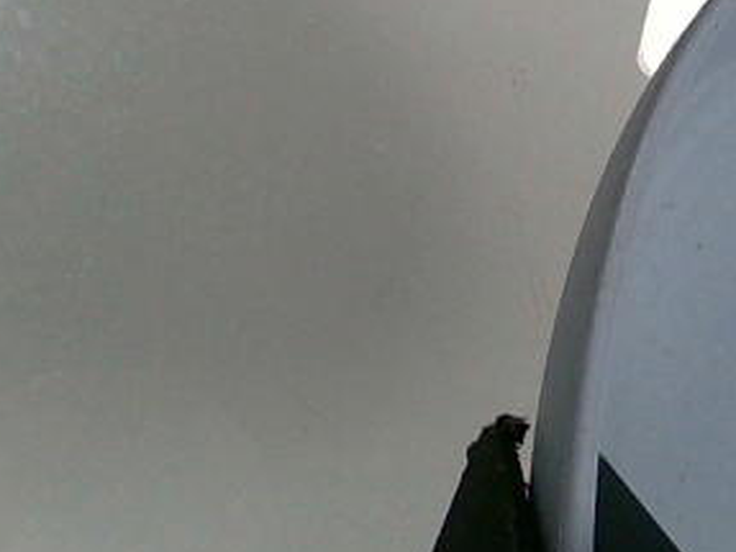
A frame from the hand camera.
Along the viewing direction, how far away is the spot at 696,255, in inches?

5.1 in

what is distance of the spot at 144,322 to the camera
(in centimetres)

32.9 cm

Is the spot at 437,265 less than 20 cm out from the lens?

no

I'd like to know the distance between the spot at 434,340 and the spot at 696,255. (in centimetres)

25.7 cm

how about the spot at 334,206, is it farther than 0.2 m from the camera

yes

